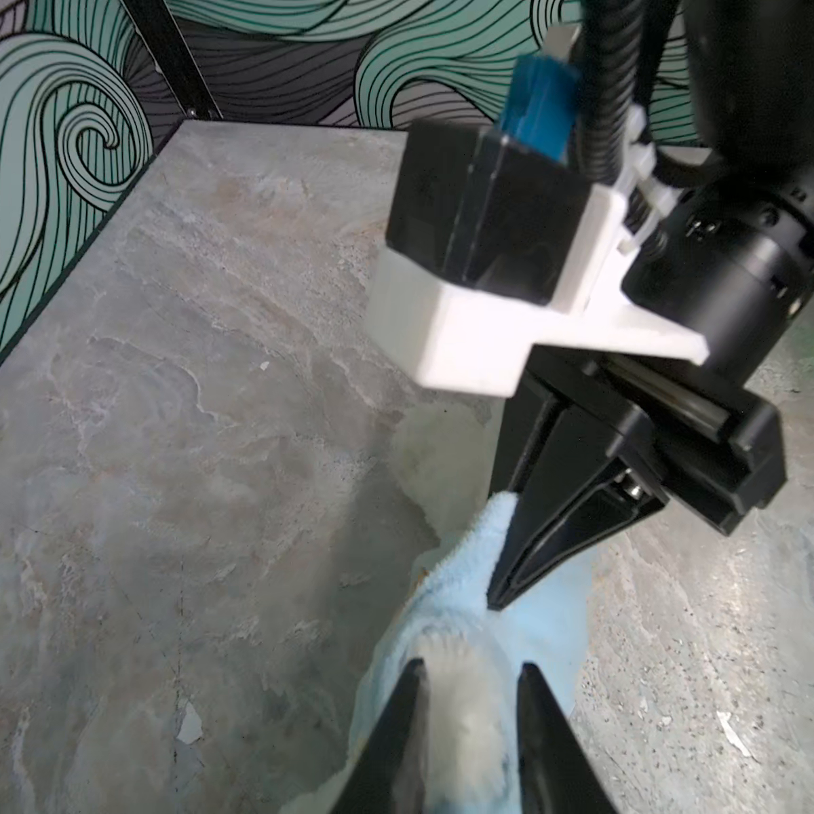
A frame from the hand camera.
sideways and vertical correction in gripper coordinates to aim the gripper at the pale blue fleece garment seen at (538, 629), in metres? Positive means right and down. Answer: 0.030, 0.062
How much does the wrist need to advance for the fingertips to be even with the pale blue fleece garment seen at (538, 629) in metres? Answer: 0.065
